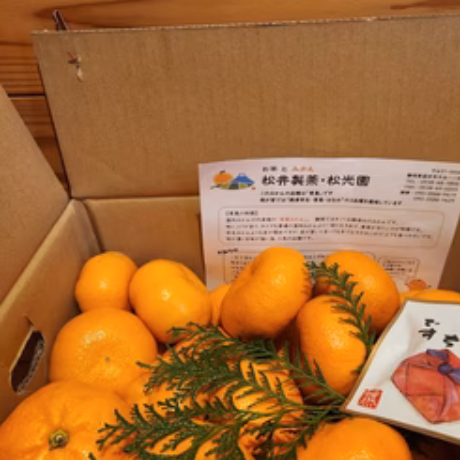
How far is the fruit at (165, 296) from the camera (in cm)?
36.3
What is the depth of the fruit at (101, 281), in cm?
37.8
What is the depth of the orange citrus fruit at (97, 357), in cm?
32.7
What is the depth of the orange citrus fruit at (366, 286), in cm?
36.5
